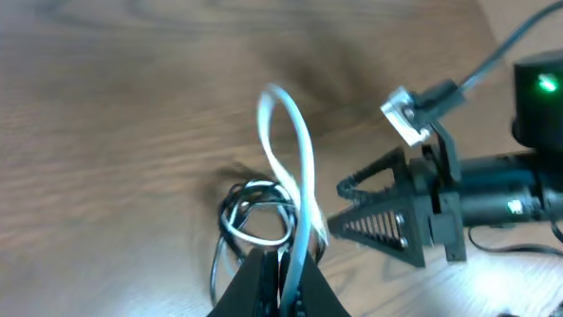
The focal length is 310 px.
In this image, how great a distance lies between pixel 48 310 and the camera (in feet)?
0.951

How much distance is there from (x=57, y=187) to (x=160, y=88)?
6.19 inches

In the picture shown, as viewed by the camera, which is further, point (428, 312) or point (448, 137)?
point (428, 312)

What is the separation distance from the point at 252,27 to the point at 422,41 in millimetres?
376

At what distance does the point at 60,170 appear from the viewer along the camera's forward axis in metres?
0.318

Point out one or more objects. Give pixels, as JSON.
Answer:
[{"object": "white cable", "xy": [301, 146]}]

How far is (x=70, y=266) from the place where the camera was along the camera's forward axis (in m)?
0.304

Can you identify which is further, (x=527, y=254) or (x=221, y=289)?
(x=527, y=254)

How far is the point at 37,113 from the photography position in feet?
1.052

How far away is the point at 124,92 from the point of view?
1.188 ft

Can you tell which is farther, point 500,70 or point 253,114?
point 500,70

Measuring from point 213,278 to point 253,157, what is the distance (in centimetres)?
15.8

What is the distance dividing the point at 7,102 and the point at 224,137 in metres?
0.229

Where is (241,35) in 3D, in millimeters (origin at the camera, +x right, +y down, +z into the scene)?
(-58, -180, 448)

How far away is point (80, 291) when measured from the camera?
30.3cm

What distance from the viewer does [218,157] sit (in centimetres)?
39.3

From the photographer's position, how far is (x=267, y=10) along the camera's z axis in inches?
18.81

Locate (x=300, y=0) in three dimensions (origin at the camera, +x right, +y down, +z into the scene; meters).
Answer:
(0.032, -0.264, 0.512)
